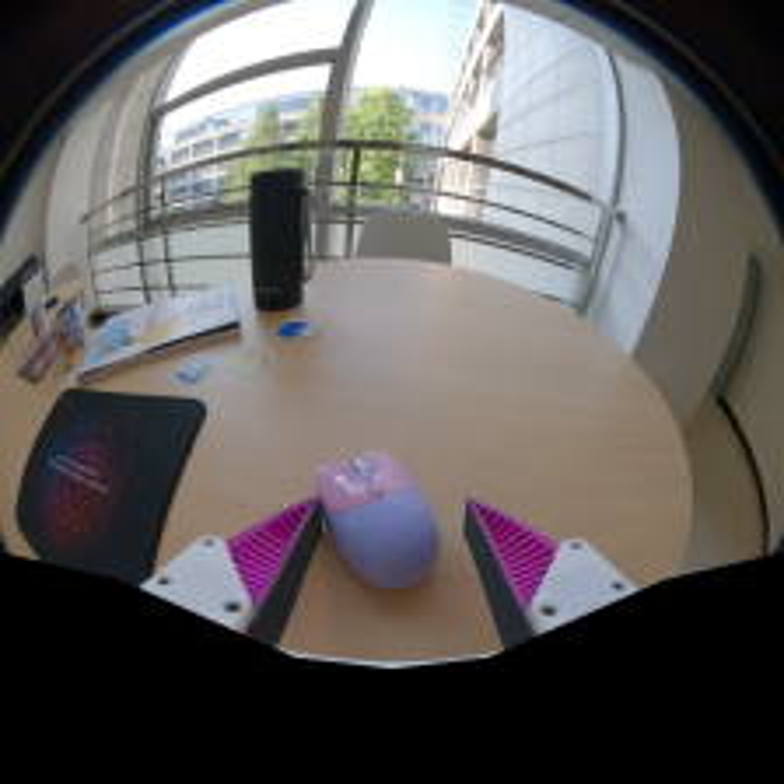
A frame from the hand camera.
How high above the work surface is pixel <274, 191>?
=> 7.0 inches.
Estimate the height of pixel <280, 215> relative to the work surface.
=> 5.6 inches.
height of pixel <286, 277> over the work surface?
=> 2.0 inches.
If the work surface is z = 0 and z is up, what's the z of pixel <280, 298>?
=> 0.8 inches.
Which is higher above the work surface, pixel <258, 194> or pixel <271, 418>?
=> Pixel <258, 194>.
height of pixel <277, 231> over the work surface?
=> 4.7 inches.
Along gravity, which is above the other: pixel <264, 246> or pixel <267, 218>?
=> Pixel <267, 218>.
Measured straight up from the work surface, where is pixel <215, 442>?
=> 0.0 inches.
